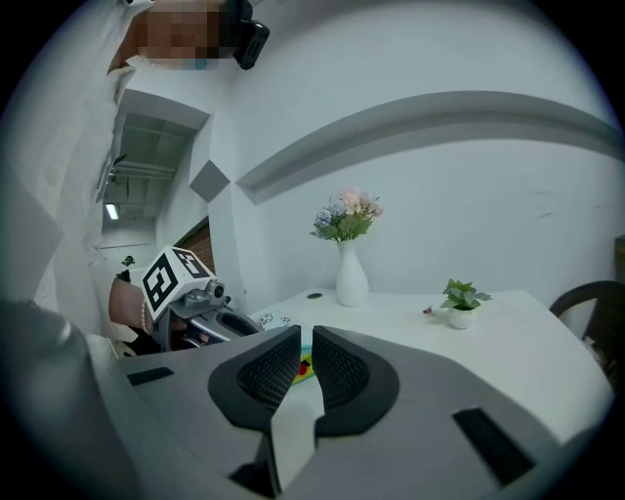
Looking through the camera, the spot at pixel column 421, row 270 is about 536mm away.
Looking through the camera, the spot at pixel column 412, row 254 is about 549mm away.
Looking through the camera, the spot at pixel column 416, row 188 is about 509mm away.
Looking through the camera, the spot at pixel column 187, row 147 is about 1534mm away.
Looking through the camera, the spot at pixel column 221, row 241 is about 954mm away.
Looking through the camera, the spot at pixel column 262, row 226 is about 972mm away.
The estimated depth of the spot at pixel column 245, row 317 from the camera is 206mm.
